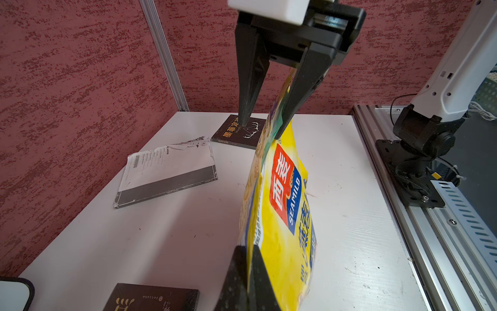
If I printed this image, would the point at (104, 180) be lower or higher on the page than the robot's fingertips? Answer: Higher.
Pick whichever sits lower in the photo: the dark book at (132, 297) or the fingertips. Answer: The dark book at (132, 297).
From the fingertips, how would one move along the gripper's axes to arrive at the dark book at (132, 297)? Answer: Left: 0.186 metres / down: 0.233 metres / forward: 0.092 metres.
